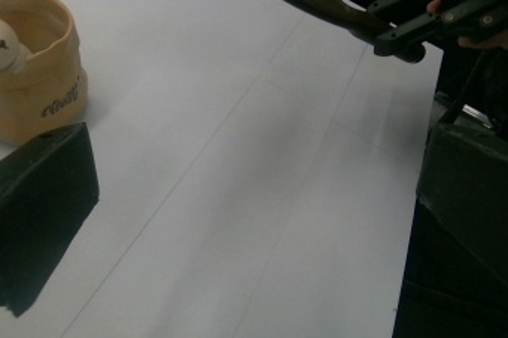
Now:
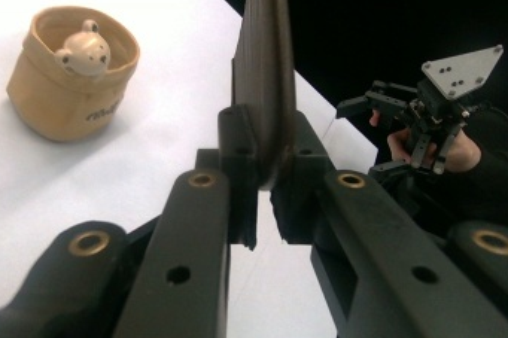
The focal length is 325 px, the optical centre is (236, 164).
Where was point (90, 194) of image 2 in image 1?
hidden
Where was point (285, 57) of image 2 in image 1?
moved
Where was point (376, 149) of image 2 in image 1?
[441, 51]
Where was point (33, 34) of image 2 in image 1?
out of view
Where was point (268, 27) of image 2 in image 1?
moved
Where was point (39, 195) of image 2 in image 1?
hidden
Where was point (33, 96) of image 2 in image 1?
out of view
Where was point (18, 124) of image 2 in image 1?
out of view
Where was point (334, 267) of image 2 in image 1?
on the gripper
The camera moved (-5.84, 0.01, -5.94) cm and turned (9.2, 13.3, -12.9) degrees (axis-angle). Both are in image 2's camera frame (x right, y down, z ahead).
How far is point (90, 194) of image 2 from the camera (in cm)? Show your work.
Match in image 1: hidden, so can't triangulate
Estimated depth ≈ 25.4 cm
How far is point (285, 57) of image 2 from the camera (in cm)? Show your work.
Match in image 1: it moved, so can't triangulate
Estimated depth ≈ 8.0 cm
